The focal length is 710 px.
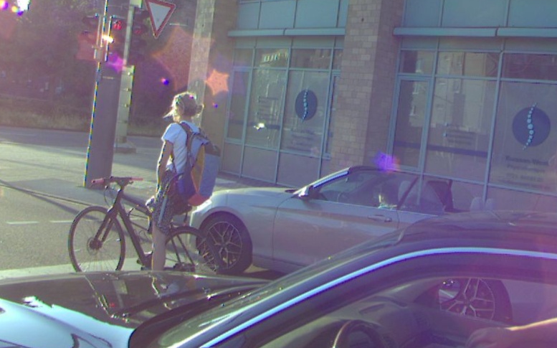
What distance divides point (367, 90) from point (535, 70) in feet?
13.4

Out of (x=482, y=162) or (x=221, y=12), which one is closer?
(x=482, y=162)

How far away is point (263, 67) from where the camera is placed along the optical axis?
17.8 meters

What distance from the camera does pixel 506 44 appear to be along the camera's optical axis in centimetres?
1321

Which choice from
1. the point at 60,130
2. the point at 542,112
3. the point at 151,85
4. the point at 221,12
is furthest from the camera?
the point at 151,85

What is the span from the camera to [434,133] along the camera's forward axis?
14.3 meters

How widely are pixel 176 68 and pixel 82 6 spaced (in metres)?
24.1

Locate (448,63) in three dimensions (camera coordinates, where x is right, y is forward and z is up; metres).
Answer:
(3.49, 14.47, 2.18)

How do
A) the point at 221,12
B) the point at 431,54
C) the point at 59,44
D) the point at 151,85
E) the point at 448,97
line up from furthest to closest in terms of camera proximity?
the point at 151,85 > the point at 59,44 > the point at 221,12 > the point at 431,54 > the point at 448,97

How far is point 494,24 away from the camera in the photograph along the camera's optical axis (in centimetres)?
1338

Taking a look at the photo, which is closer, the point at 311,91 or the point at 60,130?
the point at 311,91

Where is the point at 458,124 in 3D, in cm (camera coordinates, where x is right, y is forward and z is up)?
(353, 1390, 94)

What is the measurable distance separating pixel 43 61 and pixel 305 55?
132 feet

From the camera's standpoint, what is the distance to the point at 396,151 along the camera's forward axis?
48.6 feet

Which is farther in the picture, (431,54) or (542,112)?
(431,54)

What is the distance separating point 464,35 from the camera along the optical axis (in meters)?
13.4

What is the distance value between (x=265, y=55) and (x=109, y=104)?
55.0 metres

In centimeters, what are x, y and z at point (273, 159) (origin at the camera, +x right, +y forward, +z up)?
(-13, 1735, 34)

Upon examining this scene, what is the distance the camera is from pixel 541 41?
12809 mm

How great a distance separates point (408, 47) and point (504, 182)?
132 inches

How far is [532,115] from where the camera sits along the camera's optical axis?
1289 centimetres

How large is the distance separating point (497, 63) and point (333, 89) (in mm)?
3585

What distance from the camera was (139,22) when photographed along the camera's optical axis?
23014mm
